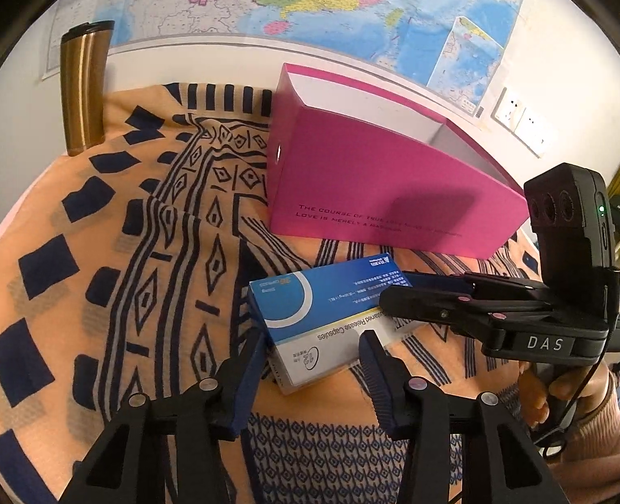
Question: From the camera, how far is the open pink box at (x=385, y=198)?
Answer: Approximately 185 millimeters.

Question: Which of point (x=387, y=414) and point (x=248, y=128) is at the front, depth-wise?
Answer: Point (x=387, y=414).

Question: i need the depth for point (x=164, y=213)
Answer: Approximately 164 millimeters.

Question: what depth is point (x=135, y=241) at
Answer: Approximately 156 millimeters.

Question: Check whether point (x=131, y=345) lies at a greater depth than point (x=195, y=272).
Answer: No.

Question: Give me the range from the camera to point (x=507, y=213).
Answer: Approximately 209 millimeters.

